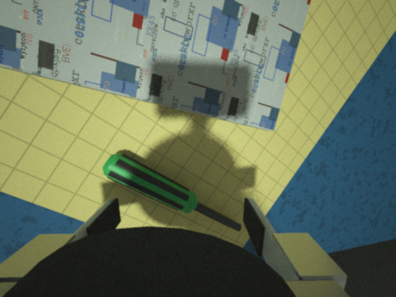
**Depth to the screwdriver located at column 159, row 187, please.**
0.10m

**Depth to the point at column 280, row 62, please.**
0.11m

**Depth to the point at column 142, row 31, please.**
0.08m

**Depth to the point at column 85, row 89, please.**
0.09m

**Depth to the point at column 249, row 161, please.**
0.13m

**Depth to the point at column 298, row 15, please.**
0.11m

